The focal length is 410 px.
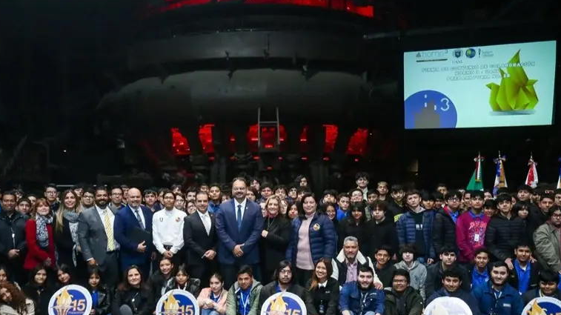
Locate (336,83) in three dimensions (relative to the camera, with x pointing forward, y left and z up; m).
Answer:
(15.56, -2.11, 2.76)

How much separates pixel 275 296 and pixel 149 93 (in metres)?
12.8

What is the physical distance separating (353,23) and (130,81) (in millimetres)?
9968

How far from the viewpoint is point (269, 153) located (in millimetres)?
15075

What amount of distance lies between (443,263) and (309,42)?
447 inches

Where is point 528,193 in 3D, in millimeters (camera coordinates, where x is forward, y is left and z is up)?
(8312, -5073, -753)

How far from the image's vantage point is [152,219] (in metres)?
7.21

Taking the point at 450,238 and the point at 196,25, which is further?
the point at 196,25

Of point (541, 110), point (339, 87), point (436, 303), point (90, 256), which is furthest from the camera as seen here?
point (339, 87)

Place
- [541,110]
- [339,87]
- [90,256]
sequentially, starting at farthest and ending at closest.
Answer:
1. [339,87]
2. [541,110]
3. [90,256]

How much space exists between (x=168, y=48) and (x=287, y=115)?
5.45 meters

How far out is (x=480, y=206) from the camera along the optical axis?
270 inches

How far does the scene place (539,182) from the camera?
1455cm

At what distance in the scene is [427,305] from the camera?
5.38 metres

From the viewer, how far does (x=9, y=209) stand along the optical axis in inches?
267

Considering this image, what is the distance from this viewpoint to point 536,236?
648 centimetres

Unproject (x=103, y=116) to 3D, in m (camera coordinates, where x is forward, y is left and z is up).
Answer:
(17.82, 7.62, 1.72)

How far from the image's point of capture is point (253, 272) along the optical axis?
7.06m

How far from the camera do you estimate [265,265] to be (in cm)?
724

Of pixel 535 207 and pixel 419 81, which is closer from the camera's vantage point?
pixel 535 207

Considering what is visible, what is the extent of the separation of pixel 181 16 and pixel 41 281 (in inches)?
547

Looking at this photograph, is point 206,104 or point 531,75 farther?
point 206,104

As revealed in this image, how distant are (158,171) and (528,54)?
1456 centimetres
